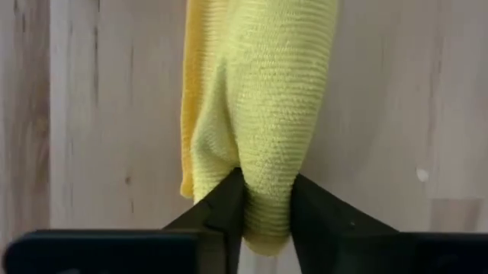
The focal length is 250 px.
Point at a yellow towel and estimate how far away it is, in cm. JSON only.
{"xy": [258, 43], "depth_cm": 8.8}
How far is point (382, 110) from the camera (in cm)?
10.2
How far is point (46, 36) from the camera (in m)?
0.084
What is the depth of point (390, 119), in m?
0.103
